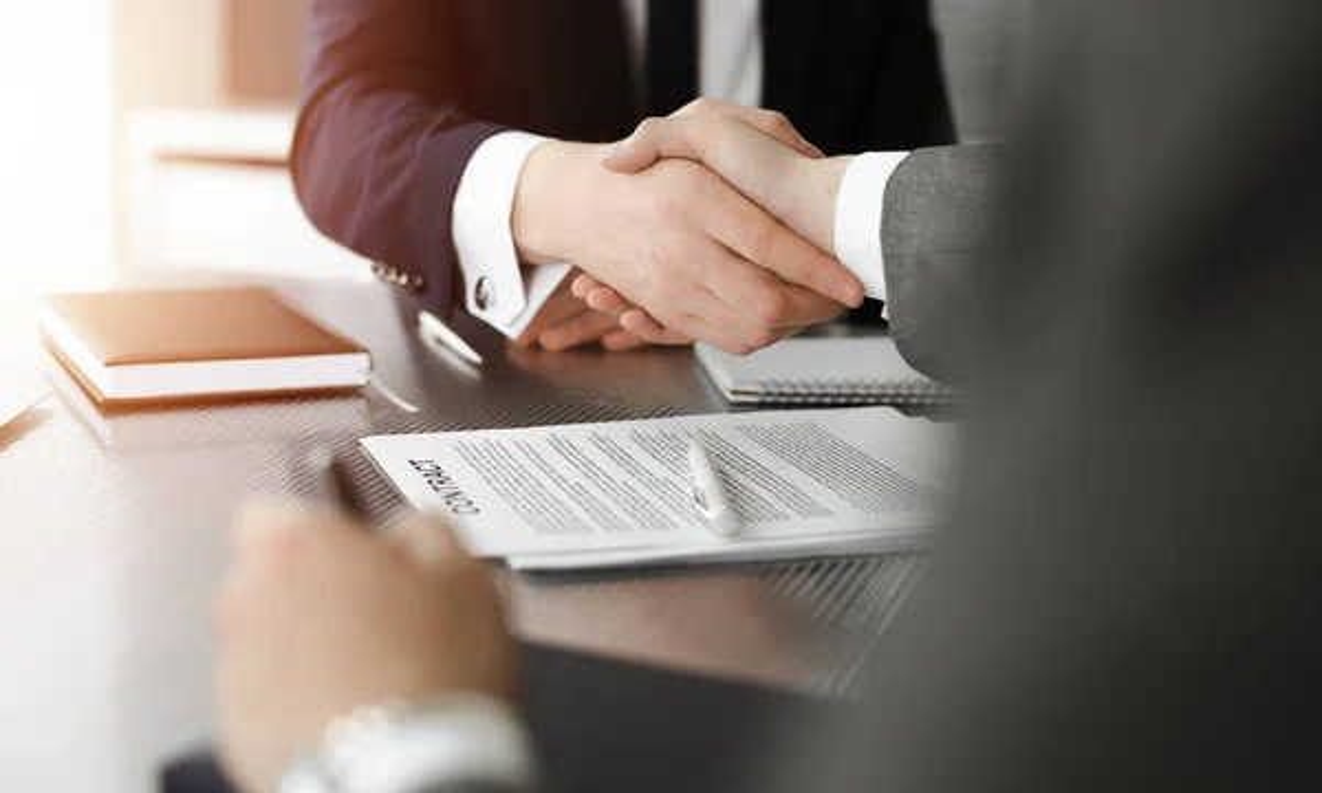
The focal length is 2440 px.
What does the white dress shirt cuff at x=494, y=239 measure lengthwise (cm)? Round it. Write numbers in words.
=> Twelve centimetres
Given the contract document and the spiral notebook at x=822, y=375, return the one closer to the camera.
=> The contract document
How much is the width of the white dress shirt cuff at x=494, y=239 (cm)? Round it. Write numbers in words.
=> Seven centimetres
